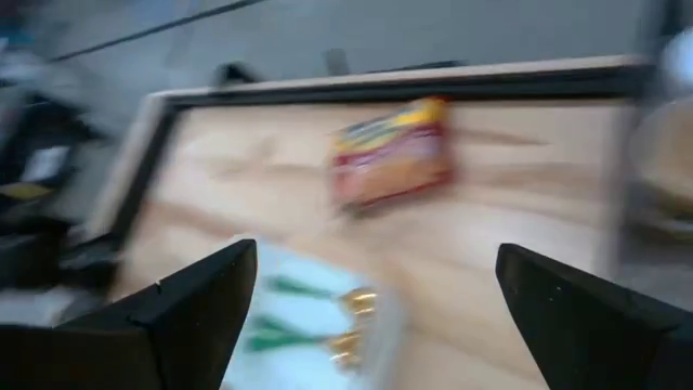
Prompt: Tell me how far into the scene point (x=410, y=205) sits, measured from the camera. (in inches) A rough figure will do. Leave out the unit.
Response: 15

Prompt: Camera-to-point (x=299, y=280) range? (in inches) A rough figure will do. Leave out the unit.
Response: 16

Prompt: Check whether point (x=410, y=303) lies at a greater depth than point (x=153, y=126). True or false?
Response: false

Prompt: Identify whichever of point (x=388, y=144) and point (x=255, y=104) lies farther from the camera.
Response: point (x=255, y=104)

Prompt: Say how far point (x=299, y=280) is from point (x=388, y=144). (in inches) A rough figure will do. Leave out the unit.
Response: 7

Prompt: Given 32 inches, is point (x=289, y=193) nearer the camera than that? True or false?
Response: true

